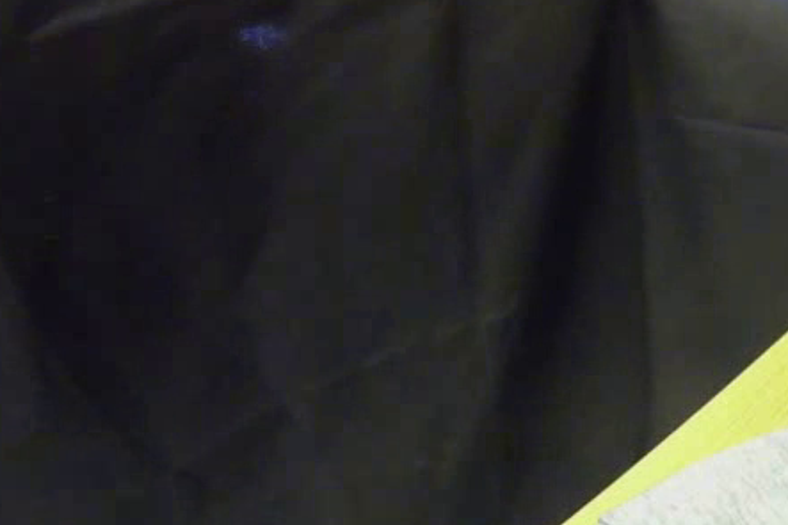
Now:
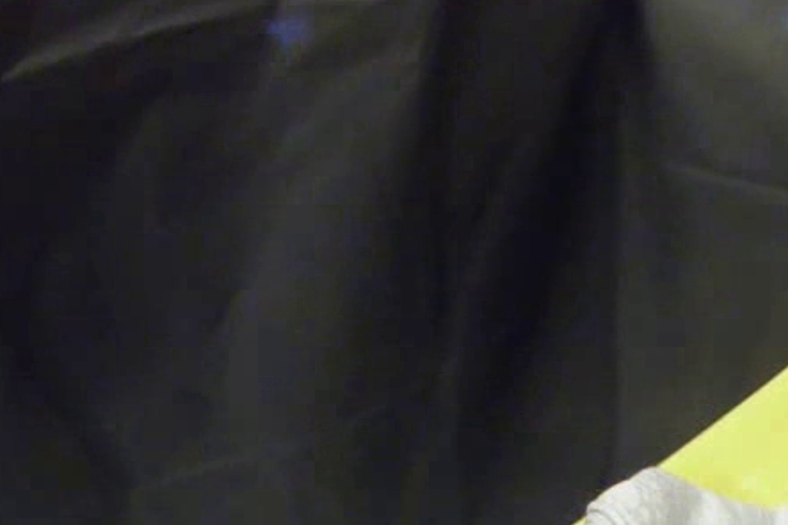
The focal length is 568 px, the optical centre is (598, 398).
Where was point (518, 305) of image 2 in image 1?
[544, 261]
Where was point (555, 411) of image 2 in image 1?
[585, 372]
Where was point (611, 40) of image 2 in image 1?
[615, 1]
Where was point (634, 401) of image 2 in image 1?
[659, 360]
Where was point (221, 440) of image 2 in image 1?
[255, 406]
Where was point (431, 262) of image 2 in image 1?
[459, 217]
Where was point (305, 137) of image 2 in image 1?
[332, 92]
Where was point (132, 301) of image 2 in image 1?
[160, 259]
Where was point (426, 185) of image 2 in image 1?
[451, 140]
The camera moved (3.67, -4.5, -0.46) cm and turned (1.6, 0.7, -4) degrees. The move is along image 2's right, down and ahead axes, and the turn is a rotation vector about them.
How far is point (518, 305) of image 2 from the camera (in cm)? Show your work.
In image 1: (544, 261)
Lens distortion: too large to triangulate
Depth: about 67.7 cm
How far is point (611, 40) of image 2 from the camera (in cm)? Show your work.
In image 1: (615, 1)
Lens distortion: too large to triangulate
Depth: about 54.8 cm
